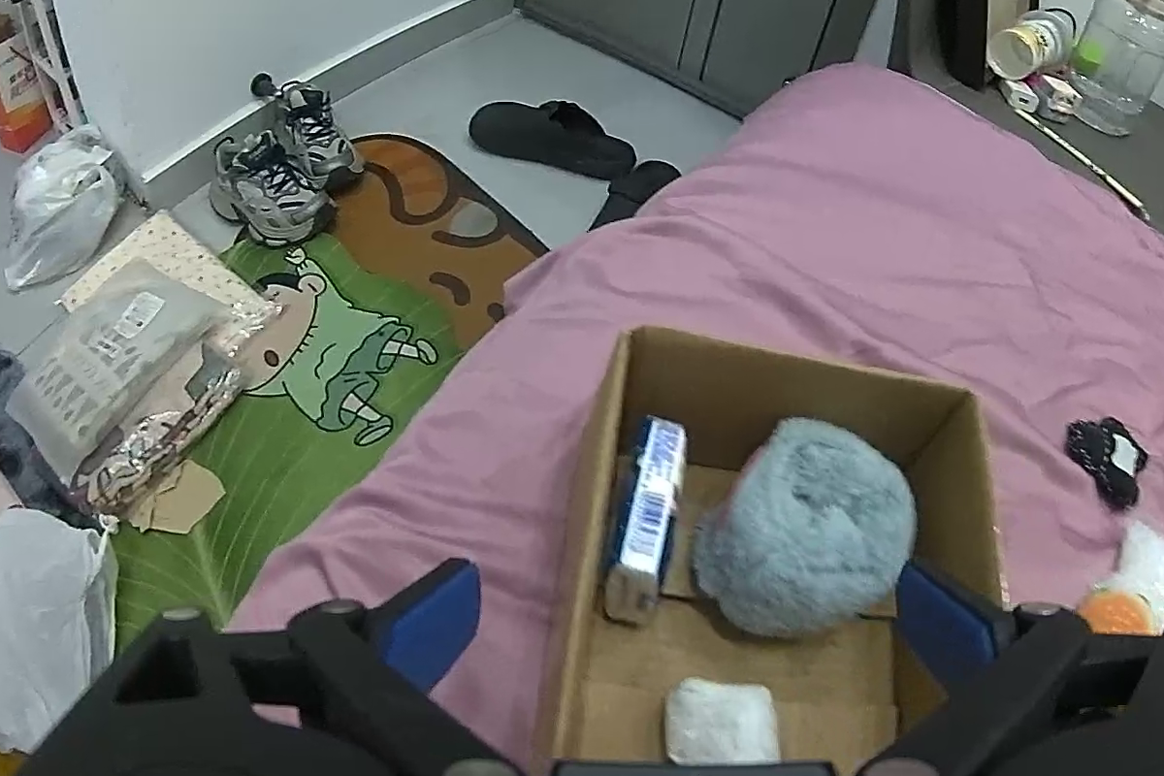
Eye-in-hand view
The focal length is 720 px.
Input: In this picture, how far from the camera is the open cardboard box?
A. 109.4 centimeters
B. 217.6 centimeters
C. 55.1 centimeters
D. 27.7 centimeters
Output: D.
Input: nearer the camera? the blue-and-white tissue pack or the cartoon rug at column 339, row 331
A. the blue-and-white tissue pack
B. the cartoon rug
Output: A.
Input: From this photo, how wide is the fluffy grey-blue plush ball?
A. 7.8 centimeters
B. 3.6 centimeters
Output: A.
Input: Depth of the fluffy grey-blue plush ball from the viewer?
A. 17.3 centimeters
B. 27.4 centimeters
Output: B.
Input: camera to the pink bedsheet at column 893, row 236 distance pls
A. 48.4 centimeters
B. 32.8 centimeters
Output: A.
